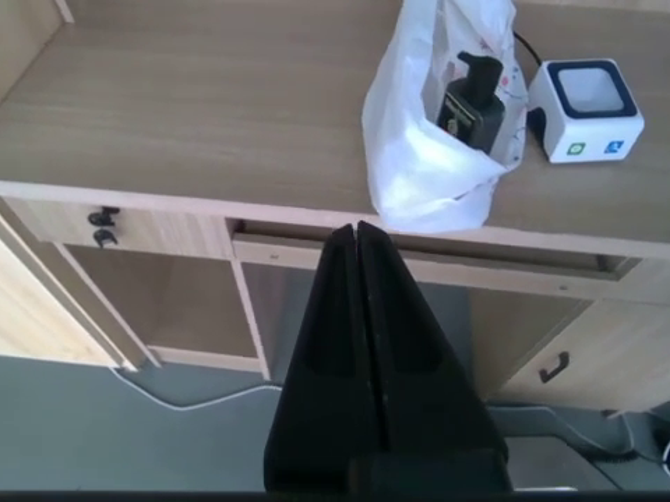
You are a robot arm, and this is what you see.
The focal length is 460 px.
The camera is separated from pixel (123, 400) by 1065 millimetres.
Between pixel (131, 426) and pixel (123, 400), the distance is 67 millimetres.
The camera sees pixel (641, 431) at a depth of 1101 millimetres.
